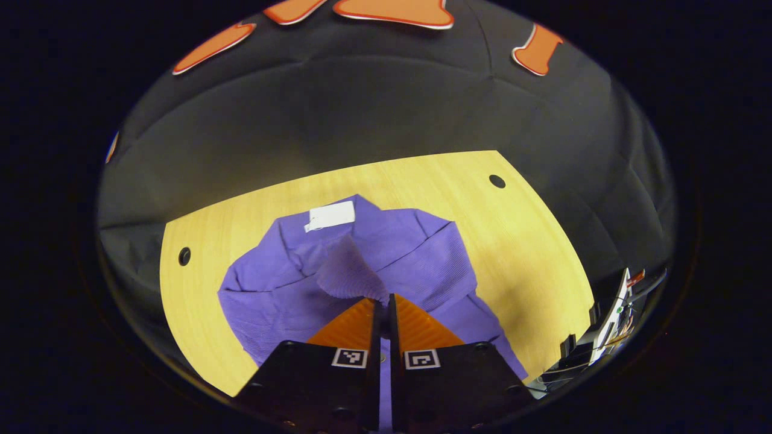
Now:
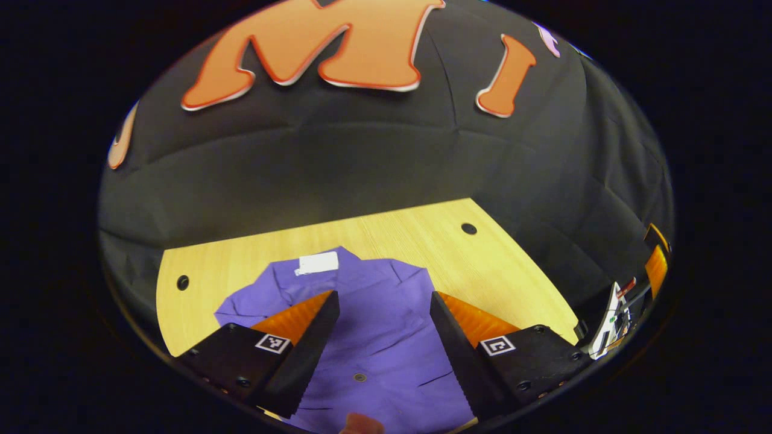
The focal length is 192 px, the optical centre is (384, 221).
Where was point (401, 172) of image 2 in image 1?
[428, 114]
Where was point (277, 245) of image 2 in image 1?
[283, 196]
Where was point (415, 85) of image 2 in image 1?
[447, 27]
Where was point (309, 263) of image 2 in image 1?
[320, 216]
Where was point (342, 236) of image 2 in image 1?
[359, 182]
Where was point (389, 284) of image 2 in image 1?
[415, 240]
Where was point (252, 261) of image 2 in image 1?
[256, 219]
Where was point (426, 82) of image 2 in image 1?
[459, 28]
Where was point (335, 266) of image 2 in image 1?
[351, 218]
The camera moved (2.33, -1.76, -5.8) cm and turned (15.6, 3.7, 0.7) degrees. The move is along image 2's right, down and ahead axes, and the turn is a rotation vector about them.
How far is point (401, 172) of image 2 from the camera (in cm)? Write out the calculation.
In image 1: (428, 114)
Lens distortion: too large to triangulate
Estimated depth: about 45.8 cm
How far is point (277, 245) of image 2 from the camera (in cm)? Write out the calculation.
In image 1: (283, 196)
Lens distortion: too large to triangulate
Estimated depth: about 46.1 cm
